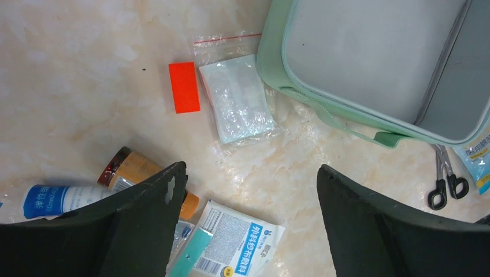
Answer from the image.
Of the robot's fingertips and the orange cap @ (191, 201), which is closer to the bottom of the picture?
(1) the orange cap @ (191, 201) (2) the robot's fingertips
1
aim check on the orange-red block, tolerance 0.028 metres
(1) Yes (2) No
2
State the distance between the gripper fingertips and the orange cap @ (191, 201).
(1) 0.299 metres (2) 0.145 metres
2
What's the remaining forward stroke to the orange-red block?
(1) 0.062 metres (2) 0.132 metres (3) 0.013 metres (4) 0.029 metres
2
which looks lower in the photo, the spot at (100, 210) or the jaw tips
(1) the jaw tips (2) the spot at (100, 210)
2
